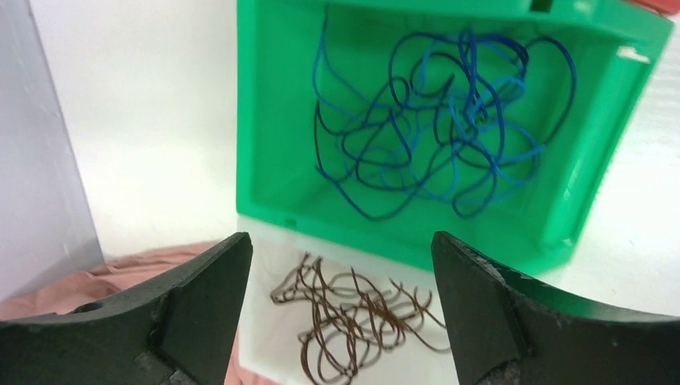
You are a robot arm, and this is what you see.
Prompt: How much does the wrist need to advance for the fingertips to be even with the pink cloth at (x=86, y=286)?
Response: 7.2 cm

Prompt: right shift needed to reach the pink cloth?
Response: No

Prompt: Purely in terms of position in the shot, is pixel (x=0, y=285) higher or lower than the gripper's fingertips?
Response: Lower

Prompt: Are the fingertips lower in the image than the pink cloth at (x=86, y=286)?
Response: No

